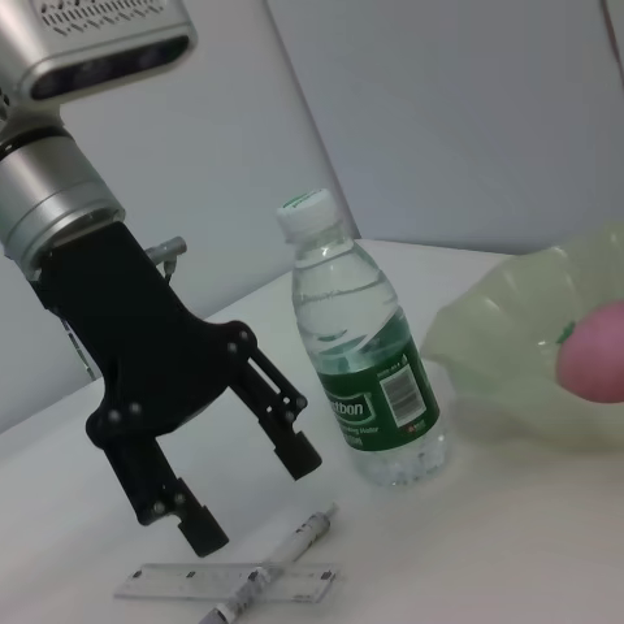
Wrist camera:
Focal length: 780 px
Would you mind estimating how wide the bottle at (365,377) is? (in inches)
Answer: 2.3
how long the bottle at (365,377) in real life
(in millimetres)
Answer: 178
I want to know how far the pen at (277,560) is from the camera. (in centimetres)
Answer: 43.6
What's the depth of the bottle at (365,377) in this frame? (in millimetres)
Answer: 437
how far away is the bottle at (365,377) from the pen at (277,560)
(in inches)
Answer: 4.4
